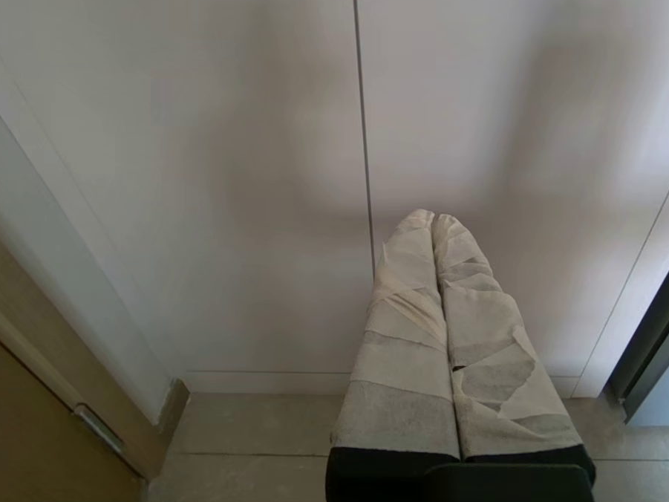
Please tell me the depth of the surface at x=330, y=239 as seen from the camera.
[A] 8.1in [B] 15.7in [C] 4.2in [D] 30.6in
D
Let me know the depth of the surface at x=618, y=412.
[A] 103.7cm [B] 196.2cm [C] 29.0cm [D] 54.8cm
A
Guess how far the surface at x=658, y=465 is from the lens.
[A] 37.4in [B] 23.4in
A
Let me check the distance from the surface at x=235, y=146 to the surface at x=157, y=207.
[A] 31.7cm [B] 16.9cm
B
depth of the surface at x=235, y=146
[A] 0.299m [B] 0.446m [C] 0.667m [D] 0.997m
C
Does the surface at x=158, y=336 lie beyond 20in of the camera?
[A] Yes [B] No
A
